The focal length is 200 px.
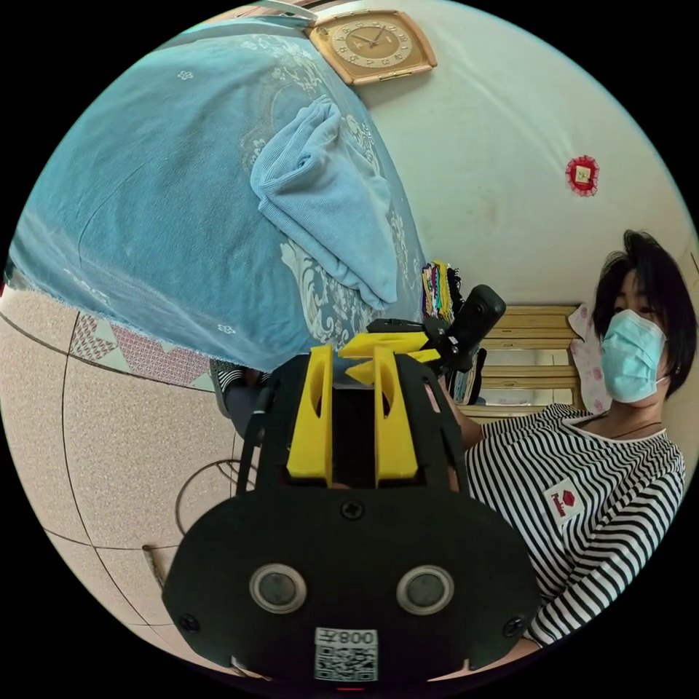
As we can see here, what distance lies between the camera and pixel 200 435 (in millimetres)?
670

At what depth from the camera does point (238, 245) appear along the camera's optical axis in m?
0.177

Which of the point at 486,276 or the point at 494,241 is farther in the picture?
the point at 486,276

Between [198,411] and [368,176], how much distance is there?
1.012 meters

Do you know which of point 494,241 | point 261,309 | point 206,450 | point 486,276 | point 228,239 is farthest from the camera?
point 486,276

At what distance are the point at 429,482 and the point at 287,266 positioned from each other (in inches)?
10.49

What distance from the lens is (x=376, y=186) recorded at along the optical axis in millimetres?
462

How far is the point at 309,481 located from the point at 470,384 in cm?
133.6

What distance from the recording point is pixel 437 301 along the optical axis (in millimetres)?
1179

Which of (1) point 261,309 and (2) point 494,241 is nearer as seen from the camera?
(1) point 261,309

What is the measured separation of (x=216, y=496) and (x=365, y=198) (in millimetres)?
1180

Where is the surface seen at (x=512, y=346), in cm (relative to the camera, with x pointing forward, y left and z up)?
(159.8, -151.8, 8.9)

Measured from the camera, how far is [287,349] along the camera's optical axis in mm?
308

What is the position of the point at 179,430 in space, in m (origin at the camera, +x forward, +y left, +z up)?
(0.594, 0.671, -0.288)

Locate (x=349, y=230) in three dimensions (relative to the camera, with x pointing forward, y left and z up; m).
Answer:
(0.273, 0.005, 0.188)

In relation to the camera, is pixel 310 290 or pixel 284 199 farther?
pixel 310 290

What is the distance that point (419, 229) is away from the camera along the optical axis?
1.182 metres

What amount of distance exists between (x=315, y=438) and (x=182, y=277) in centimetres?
19.6

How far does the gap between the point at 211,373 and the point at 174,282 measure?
706mm

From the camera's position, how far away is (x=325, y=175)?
0.221 metres

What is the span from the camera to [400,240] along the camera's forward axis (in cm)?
77.9

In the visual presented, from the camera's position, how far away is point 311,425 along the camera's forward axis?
0.076 metres

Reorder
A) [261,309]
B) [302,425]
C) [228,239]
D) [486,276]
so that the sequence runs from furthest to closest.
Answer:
[486,276], [261,309], [228,239], [302,425]
